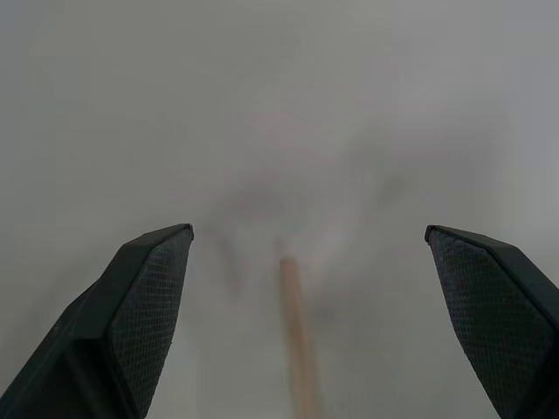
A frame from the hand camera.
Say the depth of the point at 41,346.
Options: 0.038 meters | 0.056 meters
0.056 meters
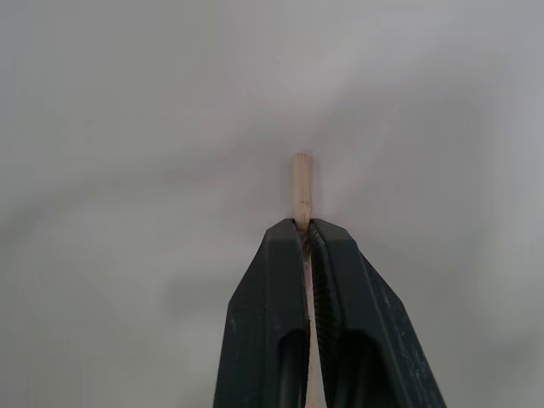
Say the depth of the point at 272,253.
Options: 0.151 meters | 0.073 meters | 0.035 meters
0.073 meters
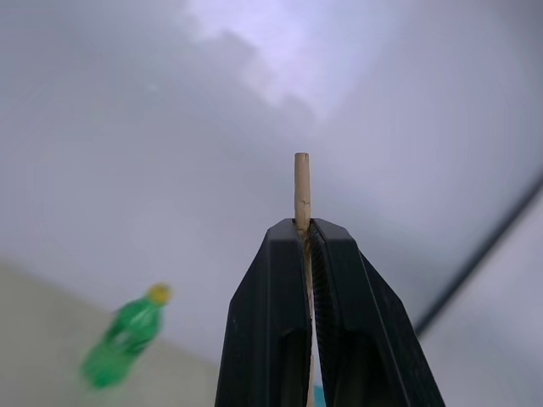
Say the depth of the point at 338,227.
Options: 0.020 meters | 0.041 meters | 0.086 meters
0.086 meters
